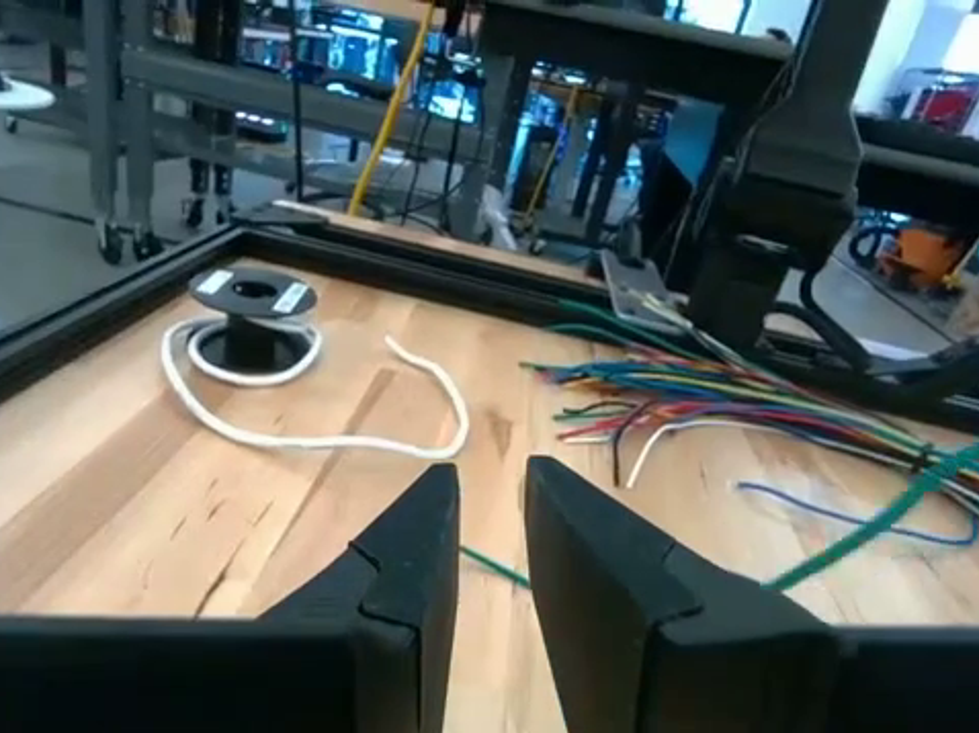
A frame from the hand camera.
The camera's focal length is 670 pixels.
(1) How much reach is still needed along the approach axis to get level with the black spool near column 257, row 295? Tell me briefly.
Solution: 26.9 centimeters in the pointing direction.
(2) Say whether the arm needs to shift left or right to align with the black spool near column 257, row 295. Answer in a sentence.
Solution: I'm going with left.
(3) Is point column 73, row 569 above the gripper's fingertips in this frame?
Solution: No.
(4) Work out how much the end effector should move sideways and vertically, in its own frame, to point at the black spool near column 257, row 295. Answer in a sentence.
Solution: You'd move 11.3 centimeters left and 3.0 centimeters down.
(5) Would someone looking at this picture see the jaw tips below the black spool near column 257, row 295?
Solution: Yes.
